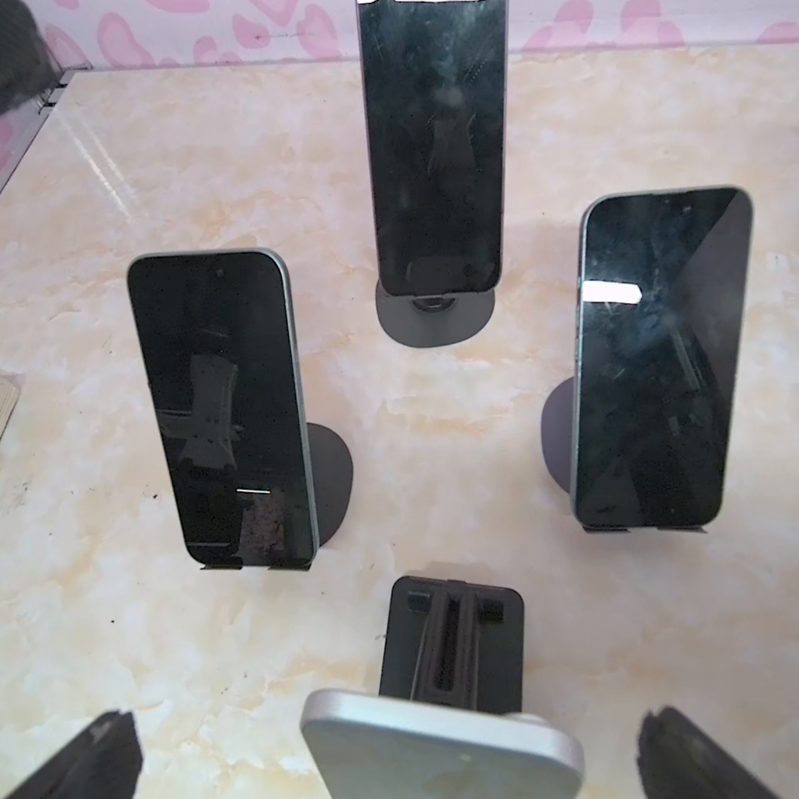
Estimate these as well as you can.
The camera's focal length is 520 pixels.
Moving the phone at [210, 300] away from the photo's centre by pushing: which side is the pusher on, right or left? Right
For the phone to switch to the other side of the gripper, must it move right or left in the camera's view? Right
